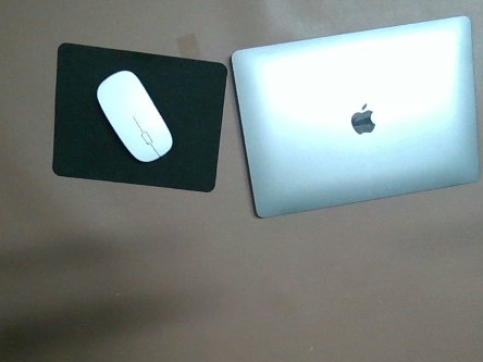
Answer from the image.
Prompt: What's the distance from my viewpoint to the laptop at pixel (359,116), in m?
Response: 0.535 m.

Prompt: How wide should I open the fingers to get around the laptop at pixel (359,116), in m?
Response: 0.209 m.

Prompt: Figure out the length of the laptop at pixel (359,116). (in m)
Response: 0.302 m.

